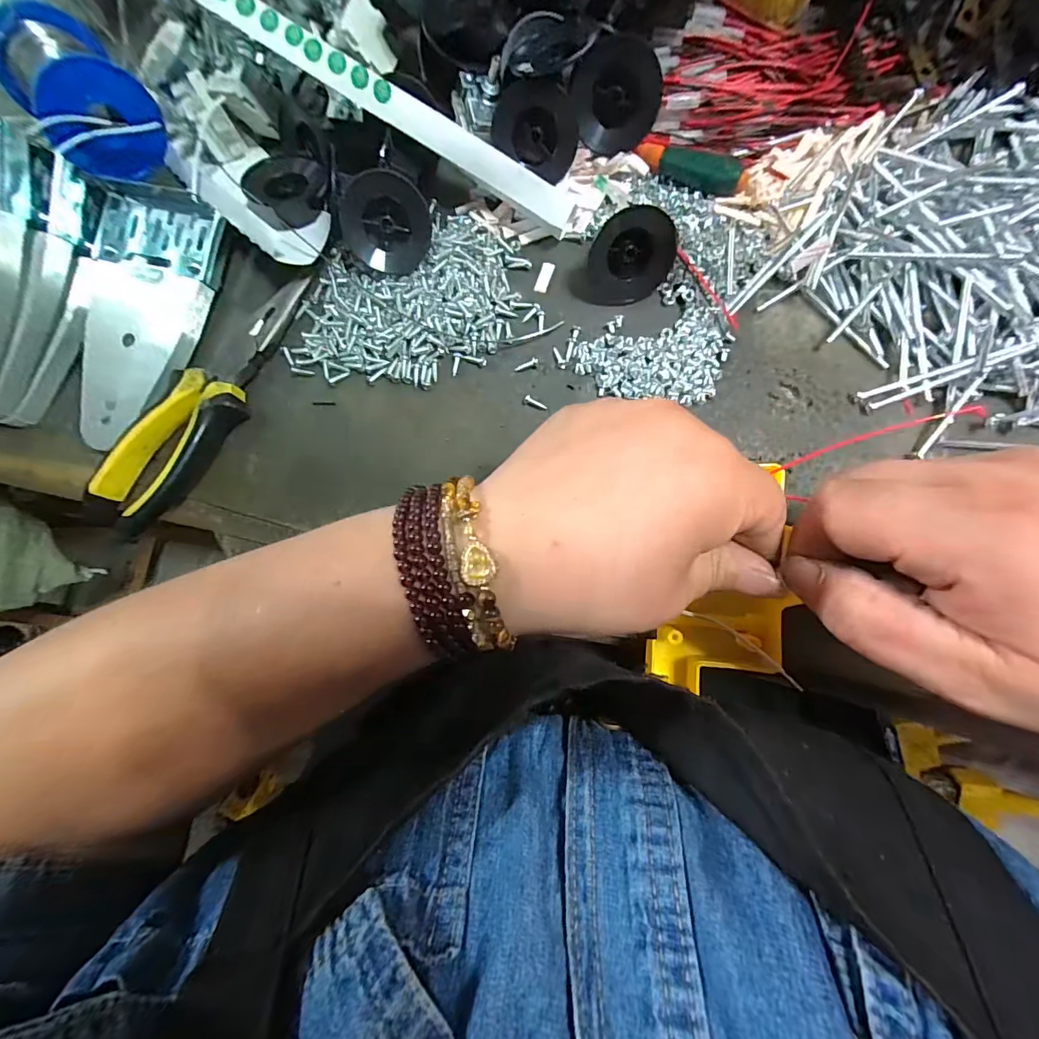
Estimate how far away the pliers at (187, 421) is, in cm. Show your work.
Edge pixels: (316, 273), (98, 523)
True span across the line of sight: about 19.7 cm
Span in the image = sqrt((316 - 98)^2 + (523 - 273)^2) = 332 px
Focal length: about 460 px
Distance from the camera = focal length * true span / span in the image = 460 * 19.7 / 332 = 27.3 cm
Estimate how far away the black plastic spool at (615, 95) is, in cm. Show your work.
Edge pixels: (615, 33), (615, 156)
True span across the line of sight: about 6.8 cm
Span in the image = 156 - 33 = 123 px
Distance from the camera = focal length * true span / span in the image = 460 * 6.8 / 123 = 25.4 cm
